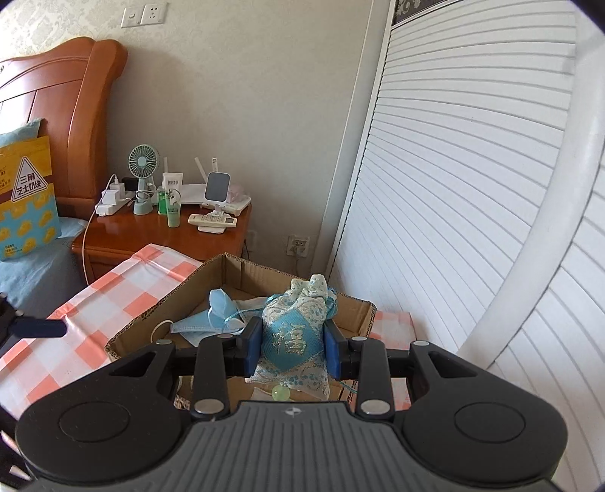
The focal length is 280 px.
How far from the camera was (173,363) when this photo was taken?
81mm

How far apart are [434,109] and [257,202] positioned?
71.0 centimetres

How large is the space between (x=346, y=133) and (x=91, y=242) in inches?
33.98

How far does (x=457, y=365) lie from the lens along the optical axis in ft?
0.235

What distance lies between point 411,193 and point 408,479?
58.4 cm

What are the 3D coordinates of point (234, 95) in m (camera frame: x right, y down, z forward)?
(-0.194, -0.542, 0.806)

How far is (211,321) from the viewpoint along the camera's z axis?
1.201 ft

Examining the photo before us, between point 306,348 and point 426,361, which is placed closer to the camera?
point 426,361

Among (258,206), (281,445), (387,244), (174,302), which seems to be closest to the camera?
(281,445)

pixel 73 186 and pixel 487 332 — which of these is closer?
pixel 487 332

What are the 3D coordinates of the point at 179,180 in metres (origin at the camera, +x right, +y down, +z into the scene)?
(-0.300, -0.206, 0.682)

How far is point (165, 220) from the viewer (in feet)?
2.518

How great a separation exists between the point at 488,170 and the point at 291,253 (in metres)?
0.886

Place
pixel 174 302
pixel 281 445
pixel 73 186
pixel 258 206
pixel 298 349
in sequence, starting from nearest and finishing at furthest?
pixel 281 445 < pixel 298 349 < pixel 174 302 < pixel 73 186 < pixel 258 206

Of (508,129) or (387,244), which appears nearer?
(508,129)

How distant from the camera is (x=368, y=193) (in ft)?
2.583

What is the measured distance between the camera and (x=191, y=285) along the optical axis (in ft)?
1.259

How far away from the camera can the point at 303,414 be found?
0.055 metres

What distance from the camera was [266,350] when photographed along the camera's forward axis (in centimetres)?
12.3

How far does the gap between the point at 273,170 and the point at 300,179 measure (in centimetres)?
10.1

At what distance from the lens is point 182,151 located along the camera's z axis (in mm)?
894

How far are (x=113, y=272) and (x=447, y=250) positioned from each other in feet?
1.961

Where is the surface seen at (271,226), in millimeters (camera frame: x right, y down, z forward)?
(-82, -125, 1082)
